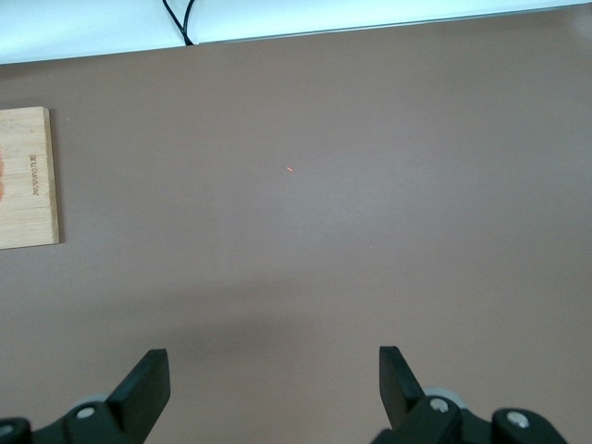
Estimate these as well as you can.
Where along the depth axis is pixel column 511, row 230, counting from the camera? Tell me briefly. -> 24.5 in.
Pixel column 88, row 42 is how far from the camera? Answer in a sentence. -> It's roughly 24.8 in from the lens.
what is distance of pixel column 169, row 404 to the camera
Tell me briefly. -> Depth: 23.8 in.
Please report the distance between the lens and pixel column 388, row 215. Tell me briefly. -> 24.5 in or so.
What's the depth of pixel column 81, row 203 in this frame? Tell me briefly. -> 24.5 in from the camera.
